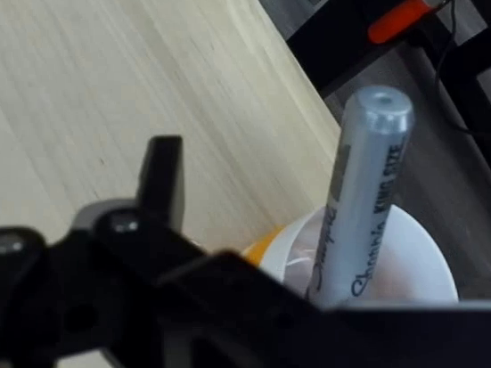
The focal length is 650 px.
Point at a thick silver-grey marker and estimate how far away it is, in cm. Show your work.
Position in the image: (380, 107)
Opposite edges: (328, 190), (390, 206)
Apparent span = sqrt((390 - 328)**2 + (206 - 190)**2) = 64 px
True span ~ 2.0 cm
Distance = focal length * true span / apparent span = 650 * 2.0 / 64 = 20.3 cm
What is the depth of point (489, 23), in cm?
52.9
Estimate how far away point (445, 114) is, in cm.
151.0
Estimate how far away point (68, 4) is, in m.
0.31
